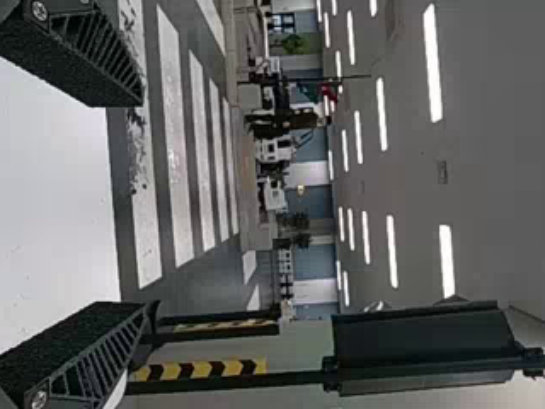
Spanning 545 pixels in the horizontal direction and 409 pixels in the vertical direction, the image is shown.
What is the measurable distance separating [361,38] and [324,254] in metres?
7.381

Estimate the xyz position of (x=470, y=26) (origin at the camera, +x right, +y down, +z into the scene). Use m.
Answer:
(1.739, -1.563, 3.167)

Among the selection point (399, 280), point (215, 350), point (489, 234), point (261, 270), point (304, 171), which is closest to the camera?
point (215, 350)

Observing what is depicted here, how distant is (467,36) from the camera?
10.654 feet

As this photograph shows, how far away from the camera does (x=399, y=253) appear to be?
6030 mm

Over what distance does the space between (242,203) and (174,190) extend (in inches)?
149.18

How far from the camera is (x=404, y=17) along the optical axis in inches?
194.32

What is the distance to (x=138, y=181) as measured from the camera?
254.6cm

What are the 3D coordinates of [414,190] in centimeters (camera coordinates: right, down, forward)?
(195.5, -20.0, 503.0)

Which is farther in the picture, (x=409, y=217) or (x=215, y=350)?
(x=409, y=217)

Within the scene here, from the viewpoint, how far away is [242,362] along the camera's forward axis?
2253 millimetres

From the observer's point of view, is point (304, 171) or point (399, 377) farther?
point (304, 171)

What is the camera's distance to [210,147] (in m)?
4.752

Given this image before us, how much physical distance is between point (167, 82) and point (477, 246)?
318.9 centimetres

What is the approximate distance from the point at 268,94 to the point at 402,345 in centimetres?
839.8

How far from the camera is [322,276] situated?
41.874ft

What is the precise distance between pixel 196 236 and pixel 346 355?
2.601m

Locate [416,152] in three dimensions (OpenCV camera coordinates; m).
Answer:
(1.916, -0.693, 4.866)

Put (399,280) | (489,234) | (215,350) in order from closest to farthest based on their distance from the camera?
1. (215,350)
2. (489,234)
3. (399,280)

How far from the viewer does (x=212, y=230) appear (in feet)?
14.947

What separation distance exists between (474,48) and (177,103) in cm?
270.7

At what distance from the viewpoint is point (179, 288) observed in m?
3.219
